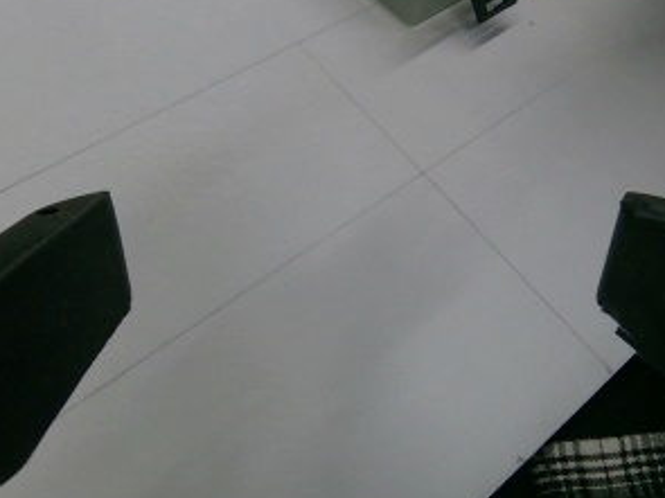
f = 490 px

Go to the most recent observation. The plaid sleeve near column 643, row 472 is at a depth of 0.166 meters.
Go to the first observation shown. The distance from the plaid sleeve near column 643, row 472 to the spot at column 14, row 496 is 0.208 meters.
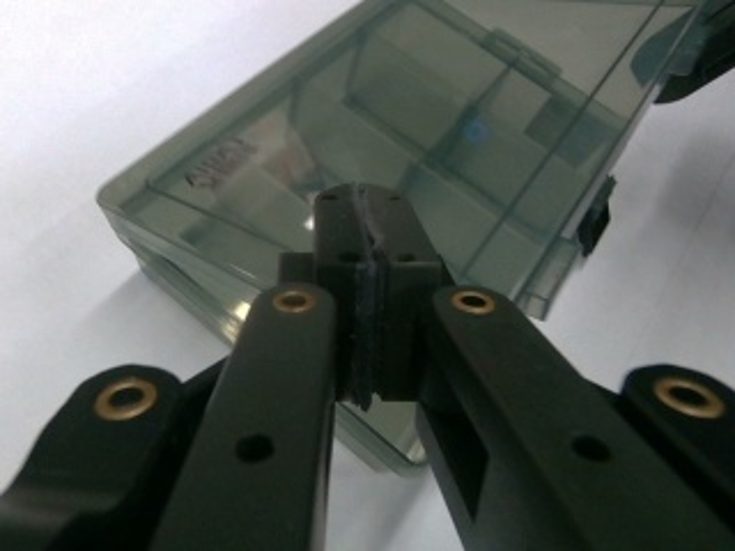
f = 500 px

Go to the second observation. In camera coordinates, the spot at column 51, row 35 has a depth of 0.240 meters.
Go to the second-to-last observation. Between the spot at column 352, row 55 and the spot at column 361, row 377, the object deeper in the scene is the spot at column 352, row 55.
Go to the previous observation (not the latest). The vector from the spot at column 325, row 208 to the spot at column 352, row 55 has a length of 0.087 meters.
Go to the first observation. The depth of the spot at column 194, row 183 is 0.204 meters.
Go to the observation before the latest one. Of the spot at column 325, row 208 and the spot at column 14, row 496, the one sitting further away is the spot at column 325, row 208.
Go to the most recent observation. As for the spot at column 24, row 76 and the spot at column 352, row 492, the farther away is the spot at column 24, row 76.
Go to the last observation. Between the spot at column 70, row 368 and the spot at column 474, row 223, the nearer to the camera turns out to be the spot at column 70, row 368.
